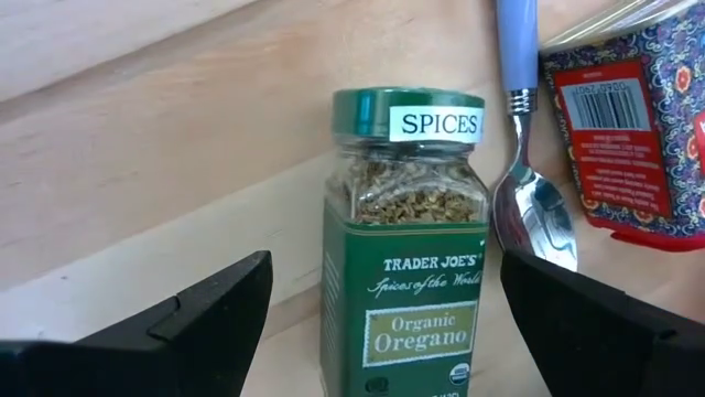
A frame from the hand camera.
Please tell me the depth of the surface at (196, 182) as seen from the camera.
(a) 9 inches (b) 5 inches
b
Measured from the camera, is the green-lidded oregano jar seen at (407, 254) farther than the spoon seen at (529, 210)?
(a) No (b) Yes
a
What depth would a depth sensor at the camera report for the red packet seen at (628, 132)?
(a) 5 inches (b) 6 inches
a
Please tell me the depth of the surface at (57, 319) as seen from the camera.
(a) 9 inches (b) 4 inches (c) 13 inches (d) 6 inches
b
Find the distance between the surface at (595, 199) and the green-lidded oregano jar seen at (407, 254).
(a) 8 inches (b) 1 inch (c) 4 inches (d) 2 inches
c
